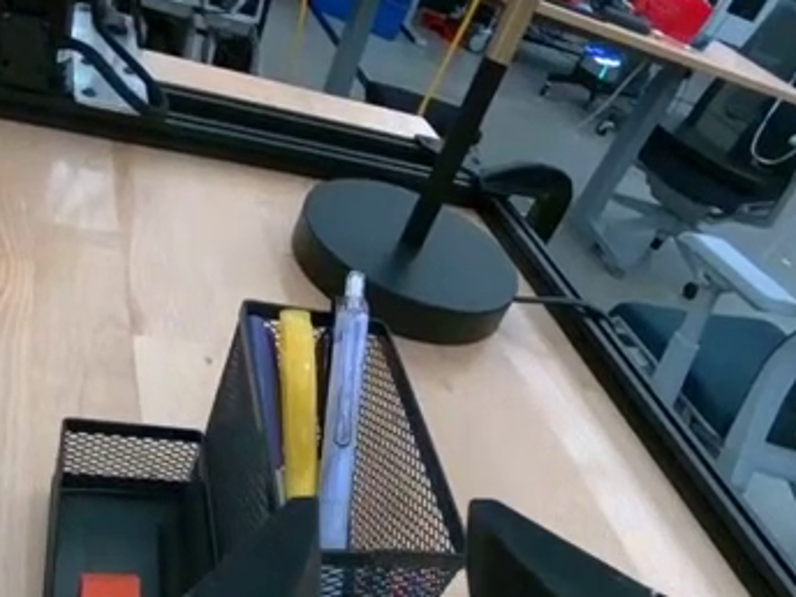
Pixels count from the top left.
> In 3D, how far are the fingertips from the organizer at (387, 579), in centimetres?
8.9 centimetres
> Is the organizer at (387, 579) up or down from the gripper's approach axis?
down
